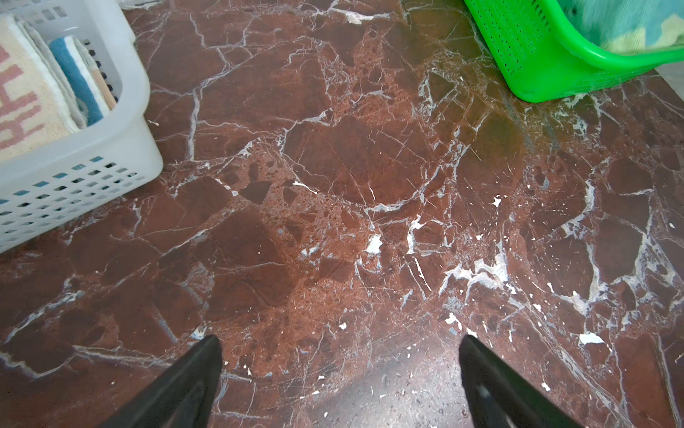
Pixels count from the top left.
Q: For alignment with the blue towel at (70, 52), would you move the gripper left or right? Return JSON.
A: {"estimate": "left"}
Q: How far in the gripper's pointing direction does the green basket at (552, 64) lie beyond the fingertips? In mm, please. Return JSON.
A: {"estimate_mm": 244}
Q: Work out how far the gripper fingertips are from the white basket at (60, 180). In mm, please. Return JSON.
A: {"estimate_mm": 205}
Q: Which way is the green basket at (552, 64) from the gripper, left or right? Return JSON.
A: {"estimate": "right"}
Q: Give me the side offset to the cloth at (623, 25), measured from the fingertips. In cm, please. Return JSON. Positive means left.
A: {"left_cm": -30.2}
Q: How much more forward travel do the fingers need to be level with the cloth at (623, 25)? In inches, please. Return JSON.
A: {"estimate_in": 9.6}
